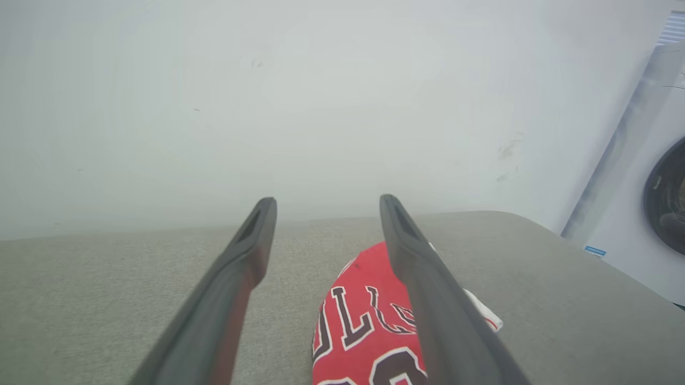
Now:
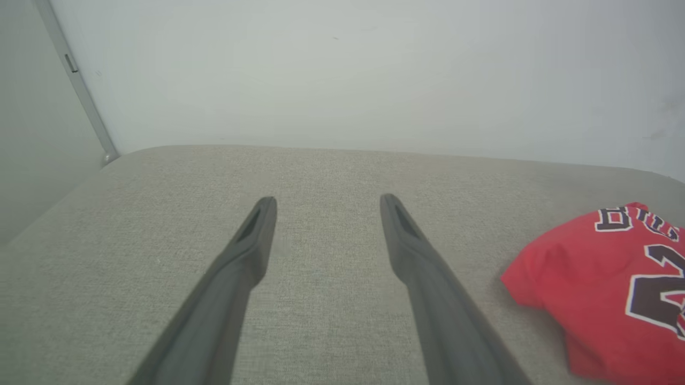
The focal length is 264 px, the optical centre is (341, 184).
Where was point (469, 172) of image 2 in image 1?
[334, 242]
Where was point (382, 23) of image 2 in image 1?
[241, 96]
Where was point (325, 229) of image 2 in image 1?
[132, 356]
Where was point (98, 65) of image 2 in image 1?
out of view
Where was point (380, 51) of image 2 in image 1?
[243, 121]
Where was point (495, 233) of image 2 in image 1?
hidden
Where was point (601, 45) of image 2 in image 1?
[441, 112]
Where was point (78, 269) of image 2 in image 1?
out of view
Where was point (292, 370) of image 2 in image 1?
out of view
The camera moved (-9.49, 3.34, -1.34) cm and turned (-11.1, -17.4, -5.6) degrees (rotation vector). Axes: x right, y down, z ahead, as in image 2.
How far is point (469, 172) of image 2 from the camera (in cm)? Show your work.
In image 1: (334, 242)
Lens distortion: small
With the camera's turn undone = (334, 242) rotated by (11.1, 17.4, 5.6) degrees = (412, 194)
Parallax in x = 412 - 469 = -57 px
Pixels from centre = 412 - 341 = 71 px
Depth = (focal length * move right - pixels from centre * move ahead) / parallax = (264 * (-9.49) - 71 * (-1.34)) / (-57) = (-2505.36 - (-95.14)) / (-57) = -2410.22 / (-57) = 42.3 cm
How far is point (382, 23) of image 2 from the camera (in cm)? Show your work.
In image 1: (241, 96)
Lens distortion: small
With the camera's turn undone = (241, 96) rotated by (11.1, 17.4, 5.6) degrees = (332, 36)
Parallax in x = 332 - 382 = -50 px
Pixels from centre = 332 - 341 = -9 px
Depth = (focal length * move right - pixels from centre * move ahead) / parallax = (264 * (-9.49) - (-9) * (-1.34)) / (-50) = (-2505.36 - 12.06) / (-50) = -2517.42 / (-50) = 50.3 cm
